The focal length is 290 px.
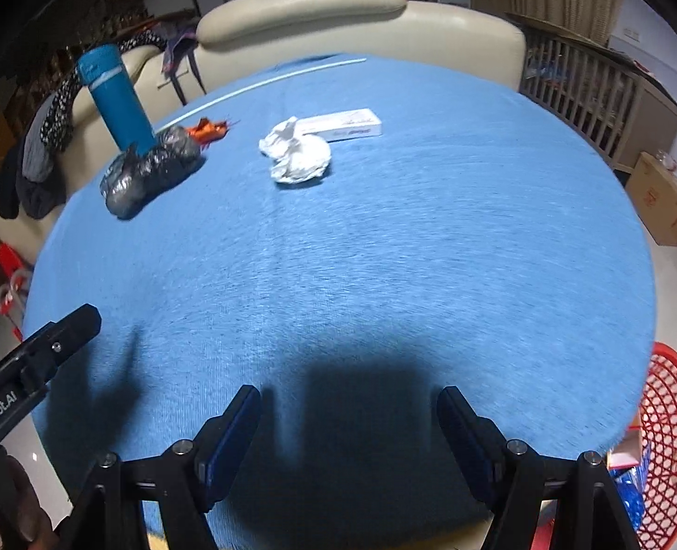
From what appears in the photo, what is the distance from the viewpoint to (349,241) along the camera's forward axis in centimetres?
17.7

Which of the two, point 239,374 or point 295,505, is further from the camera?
point 239,374

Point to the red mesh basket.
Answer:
[673,439]

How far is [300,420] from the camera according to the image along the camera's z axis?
0.379ft

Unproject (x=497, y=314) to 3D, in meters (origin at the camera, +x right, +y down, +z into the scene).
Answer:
(0.085, 0.019, 0.135)

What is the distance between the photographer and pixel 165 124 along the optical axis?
1.517ft

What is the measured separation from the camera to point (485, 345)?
126 millimetres

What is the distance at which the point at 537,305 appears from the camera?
13.5 cm

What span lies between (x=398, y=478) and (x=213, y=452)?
7.6 cm

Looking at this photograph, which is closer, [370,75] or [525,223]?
[525,223]

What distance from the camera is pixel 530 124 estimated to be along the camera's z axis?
0.945 feet

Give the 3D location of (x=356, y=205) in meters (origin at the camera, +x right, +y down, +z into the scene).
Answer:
(0.013, -0.049, 0.197)

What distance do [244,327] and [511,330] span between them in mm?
143

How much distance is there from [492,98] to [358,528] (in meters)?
0.54

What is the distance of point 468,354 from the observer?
12.5 cm

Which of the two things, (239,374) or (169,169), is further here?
(169,169)

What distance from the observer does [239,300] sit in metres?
0.16

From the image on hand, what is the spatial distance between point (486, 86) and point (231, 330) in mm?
569
